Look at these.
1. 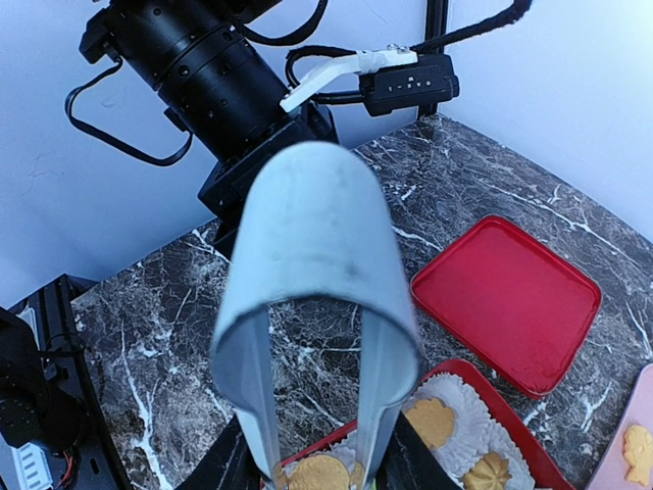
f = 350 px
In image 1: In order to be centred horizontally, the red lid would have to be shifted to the left.
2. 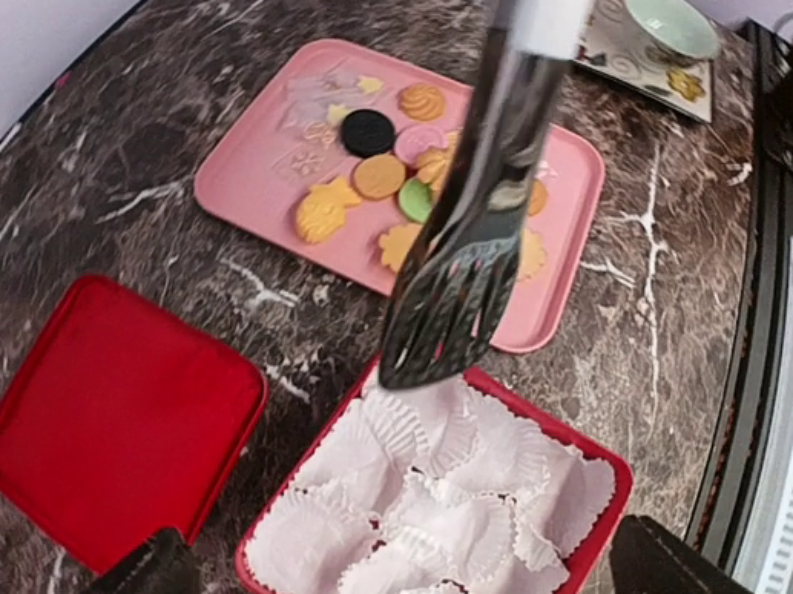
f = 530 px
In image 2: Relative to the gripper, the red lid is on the left.
